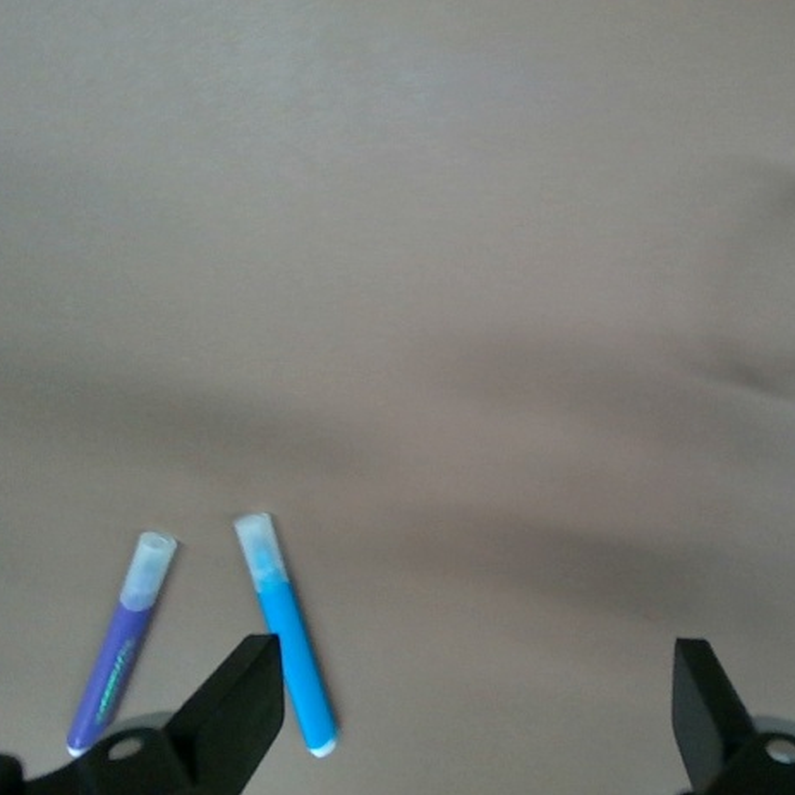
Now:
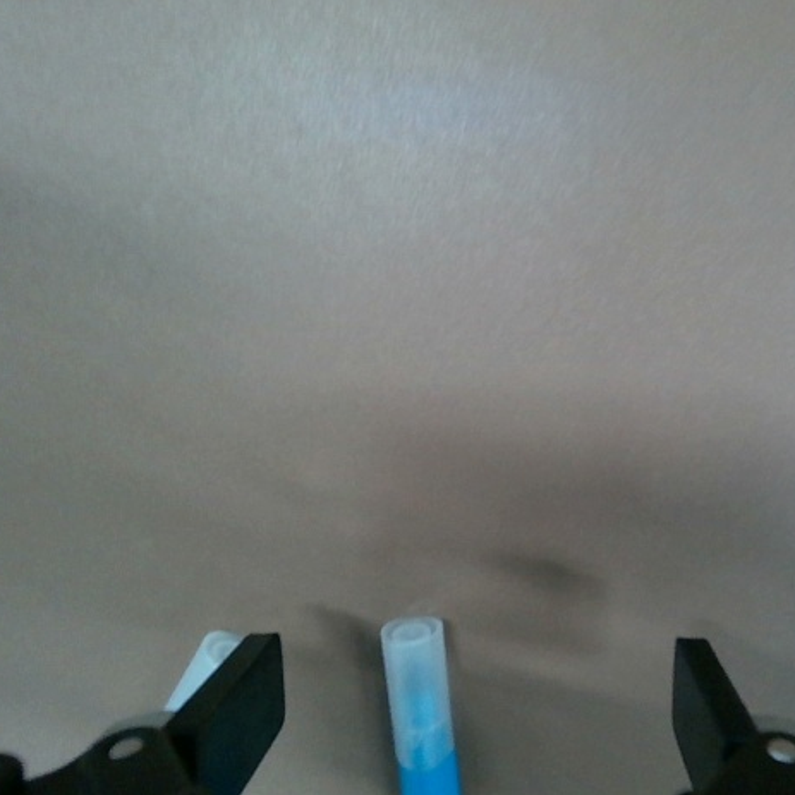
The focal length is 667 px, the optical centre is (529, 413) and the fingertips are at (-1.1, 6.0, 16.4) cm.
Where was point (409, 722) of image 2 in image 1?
[256, 566]
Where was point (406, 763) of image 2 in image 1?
[258, 588]
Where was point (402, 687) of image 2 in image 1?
[250, 548]
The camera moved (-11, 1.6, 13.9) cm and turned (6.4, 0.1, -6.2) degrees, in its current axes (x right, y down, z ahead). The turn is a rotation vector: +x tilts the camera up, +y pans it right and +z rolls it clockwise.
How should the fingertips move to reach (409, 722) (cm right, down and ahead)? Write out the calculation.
Same point in image 1: (256, 566)
Lens distortion: small
With the camera's turn undone = (256, 566) rotated by (-6.4, -0.1, 6.2) degrees = (227, 615)
Shift in x = 227 - 409 = -182 px
Pixels from centre = 227 - 529 = -302 px
Depth = (focal length · move right - pixels from centre · move ahead) / shift = (667 · (-11) - (-302) · 13.9) / (-182) = (-7337 - (-4197.8)) / (-182) = -3139.2 / (-182) = 17.2 cm
Right of the camera = (x - centre x) · depth / focal length = (409 - 529) · 17.2 / 667 = -3.1 cm
Down from the camera = (y - centre y) · depth / focal length = (722 - 413) · 17.2 / 667 = 8.0 cm
Offset = (right, down, depth) - fingertips = (-3.1, 8.0, 17.2) - (-1.1, 6.0, 16.4) = (-2.0, 2.0, 0.8) cm
Between the fingers? no
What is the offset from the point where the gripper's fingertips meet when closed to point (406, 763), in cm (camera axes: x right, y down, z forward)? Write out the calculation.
Same point in image 1: (258, 588)
Lens distortion: small
With the camera's turn undone = (258, 588) rotated by (-6.4, -0.1, 6.2) degrees = (225, 638)
Shift in x = 225 - 406 = -181 px
Pixels from centre = 225 - 529 = -304 px
Depth = (focal length · move right - pixels from centre · move ahead) / shift = (667 · (-11) - (-304) · 13.9) / (-181) = (-7337 - (-4225.6)) / (-181) = -3111.4 / (-181) = 17.2 cm
Right of the camera = (x - centre x) · depth / focal length = (406 - 529) · 17.2 / 667 = -3.2 cm
Down from the camera = (y - centre y) · depth / focal length = (763 - 413) · 17.2 / 667 = 9.0 cm
Offset = (right, down, depth) - fingertips = (-3.2, 9.0, 17.2) - (-1.1, 6.0, 16.4) = (-2.1, 3.0, 0.8) cm
Between the fingers? no
